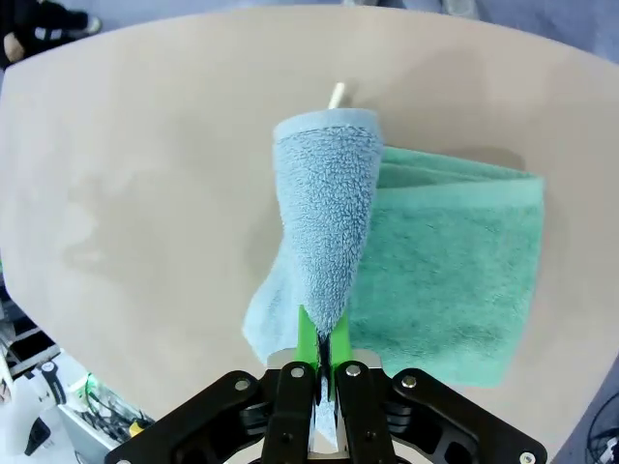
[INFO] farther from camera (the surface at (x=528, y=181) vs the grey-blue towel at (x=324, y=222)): surface at (x=528, y=181)
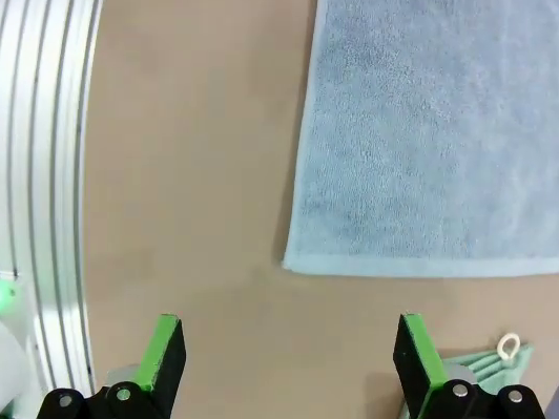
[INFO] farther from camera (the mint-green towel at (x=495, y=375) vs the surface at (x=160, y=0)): mint-green towel at (x=495, y=375)
